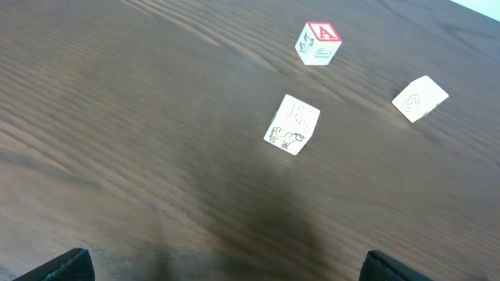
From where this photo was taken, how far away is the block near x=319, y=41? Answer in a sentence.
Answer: The block near x=319, y=41 is at a depth of 0.28 m.
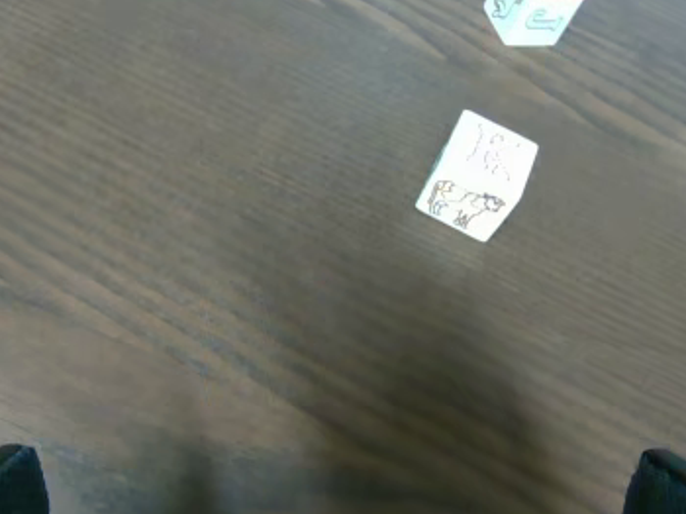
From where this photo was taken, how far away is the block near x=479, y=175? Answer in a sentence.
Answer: The block near x=479, y=175 is at a depth of 0.22 m.
